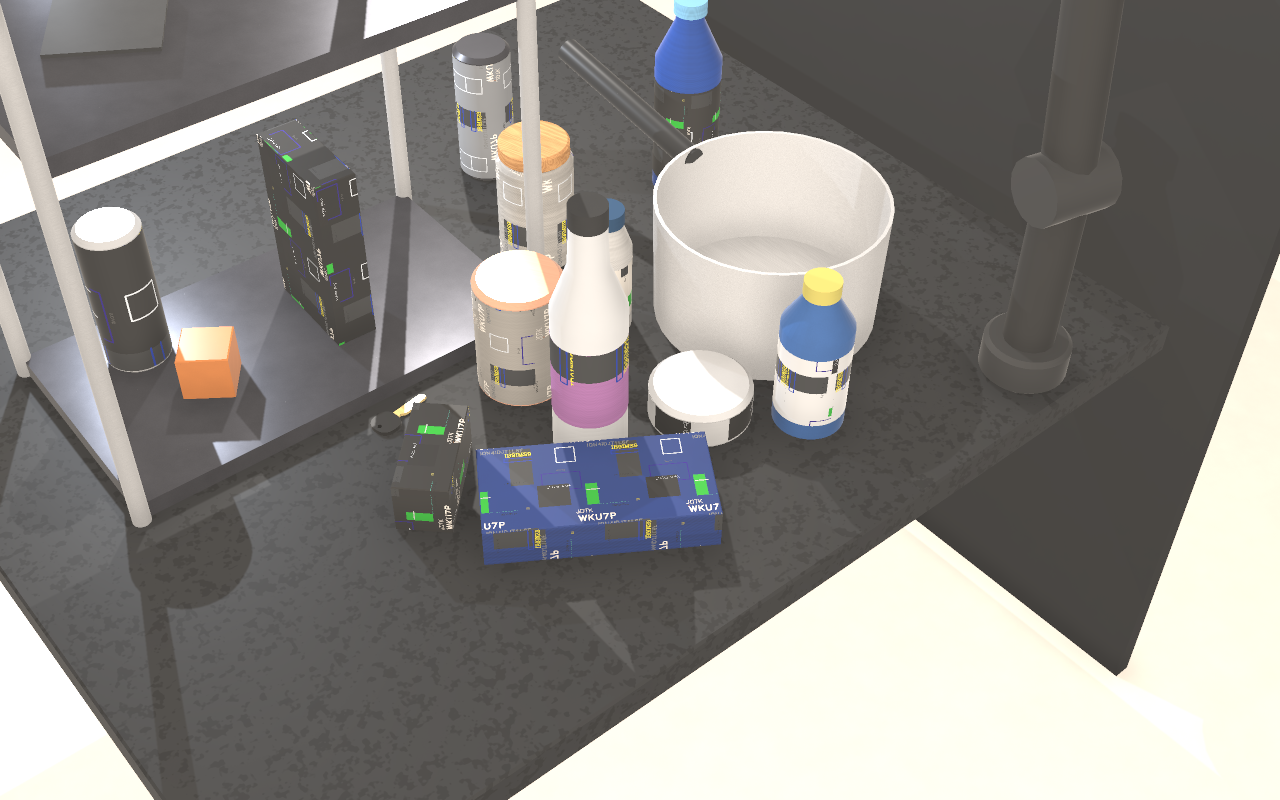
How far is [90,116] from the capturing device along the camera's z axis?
1013mm

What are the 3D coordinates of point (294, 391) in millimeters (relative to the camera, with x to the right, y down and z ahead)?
(-280, -7, 1284)

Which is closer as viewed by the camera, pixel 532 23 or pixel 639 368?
pixel 532 23

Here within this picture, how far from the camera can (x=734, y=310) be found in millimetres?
1277

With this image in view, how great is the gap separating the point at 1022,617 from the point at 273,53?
120.5 centimetres

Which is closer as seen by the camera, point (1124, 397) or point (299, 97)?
point (1124, 397)

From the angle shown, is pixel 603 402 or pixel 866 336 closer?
pixel 603 402

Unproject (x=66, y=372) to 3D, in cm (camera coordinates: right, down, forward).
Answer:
(-46.9, -2.2, 129.6)

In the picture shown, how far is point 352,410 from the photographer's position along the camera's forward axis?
4.212 feet

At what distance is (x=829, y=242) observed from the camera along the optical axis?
143.5cm

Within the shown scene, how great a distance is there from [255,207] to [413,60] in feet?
0.942

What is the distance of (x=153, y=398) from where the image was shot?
1276mm

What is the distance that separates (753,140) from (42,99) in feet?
1.992

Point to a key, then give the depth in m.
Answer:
(393, 419), 1.279 m

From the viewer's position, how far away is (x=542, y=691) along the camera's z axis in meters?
1.092

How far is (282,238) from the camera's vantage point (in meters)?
1.324

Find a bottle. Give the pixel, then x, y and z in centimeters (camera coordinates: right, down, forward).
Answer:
(589,332), at (-3.7, -4.9, 115.5)

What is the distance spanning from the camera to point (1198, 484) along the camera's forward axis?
207.5 cm

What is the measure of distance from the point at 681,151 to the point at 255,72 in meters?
0.429
